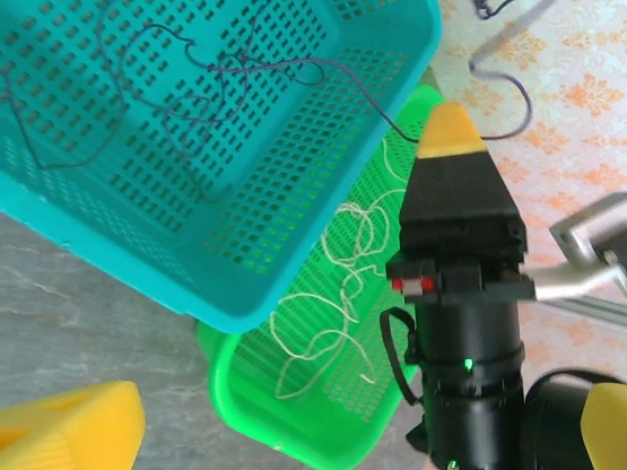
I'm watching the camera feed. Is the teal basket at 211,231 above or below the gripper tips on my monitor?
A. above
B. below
A.
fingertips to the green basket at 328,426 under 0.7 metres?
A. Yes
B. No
A.
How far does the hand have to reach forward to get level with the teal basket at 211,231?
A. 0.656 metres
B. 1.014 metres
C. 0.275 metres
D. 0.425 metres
C.
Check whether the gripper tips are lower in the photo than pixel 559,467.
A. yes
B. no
B.
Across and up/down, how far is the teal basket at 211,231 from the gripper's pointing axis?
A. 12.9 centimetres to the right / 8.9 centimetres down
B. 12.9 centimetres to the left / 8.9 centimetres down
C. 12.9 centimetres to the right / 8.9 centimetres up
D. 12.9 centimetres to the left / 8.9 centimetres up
B.
